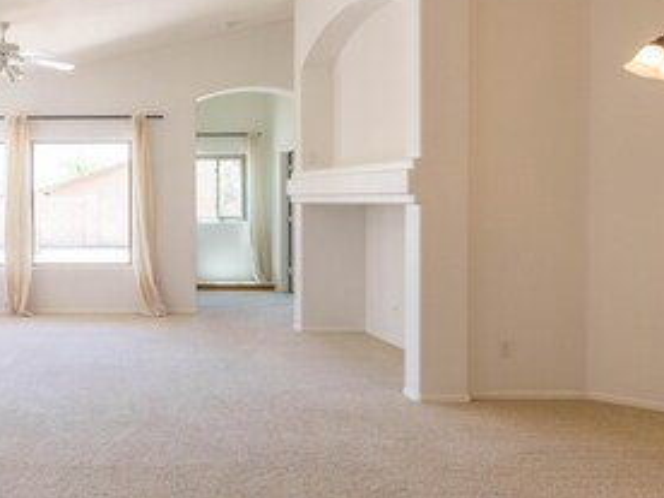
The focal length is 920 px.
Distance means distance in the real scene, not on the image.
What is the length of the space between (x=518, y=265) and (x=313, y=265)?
3.41m

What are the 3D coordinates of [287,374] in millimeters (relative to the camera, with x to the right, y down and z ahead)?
(-348, 953, 6985)

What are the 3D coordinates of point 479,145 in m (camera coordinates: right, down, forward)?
(0.94, -0.68, 6.34)

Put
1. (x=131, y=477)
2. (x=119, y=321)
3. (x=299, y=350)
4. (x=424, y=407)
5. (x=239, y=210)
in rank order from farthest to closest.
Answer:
1. (x=239, y=210)
2. (x=119, y=321)
3. (x=299, y=350)
4. (x=424, y=407)
5. (x=131, y=477)

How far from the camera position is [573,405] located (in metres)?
6.22

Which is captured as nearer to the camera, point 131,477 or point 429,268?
point 131,477

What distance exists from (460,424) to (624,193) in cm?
192

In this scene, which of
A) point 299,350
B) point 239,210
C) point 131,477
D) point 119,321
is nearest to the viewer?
point 131,477

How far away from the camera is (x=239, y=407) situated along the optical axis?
5.75 m

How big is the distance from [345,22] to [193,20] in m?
1.87

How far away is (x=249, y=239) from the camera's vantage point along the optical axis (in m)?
14.1

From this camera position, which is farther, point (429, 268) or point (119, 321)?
point (119, 321)

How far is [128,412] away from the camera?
5.48 meters

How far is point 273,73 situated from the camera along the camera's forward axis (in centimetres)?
1094

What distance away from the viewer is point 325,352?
8125 millimetres

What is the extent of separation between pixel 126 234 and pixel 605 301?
6.27 metres

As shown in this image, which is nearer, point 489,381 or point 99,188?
point 489,381

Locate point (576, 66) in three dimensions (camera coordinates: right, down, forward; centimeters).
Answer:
(155, -119, 641)

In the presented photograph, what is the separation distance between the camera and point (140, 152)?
1045 centimetres

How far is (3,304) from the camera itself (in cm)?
1035

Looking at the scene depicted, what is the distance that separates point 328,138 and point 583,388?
3998 millimetres

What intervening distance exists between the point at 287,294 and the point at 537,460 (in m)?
8.56

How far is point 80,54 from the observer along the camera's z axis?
990 centimetres
